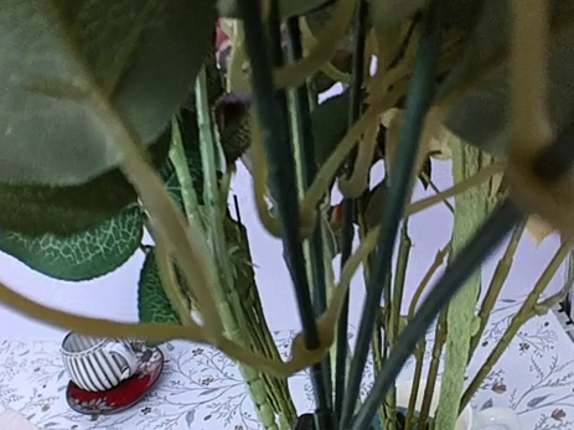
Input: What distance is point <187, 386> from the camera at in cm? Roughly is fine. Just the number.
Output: 52
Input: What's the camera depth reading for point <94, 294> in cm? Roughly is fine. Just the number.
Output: 63
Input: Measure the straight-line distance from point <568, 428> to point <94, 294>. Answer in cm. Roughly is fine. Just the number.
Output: 67
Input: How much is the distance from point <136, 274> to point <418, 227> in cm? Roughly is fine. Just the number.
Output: 41
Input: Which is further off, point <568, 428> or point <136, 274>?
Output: point <136, 274>
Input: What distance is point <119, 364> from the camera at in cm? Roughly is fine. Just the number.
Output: 51
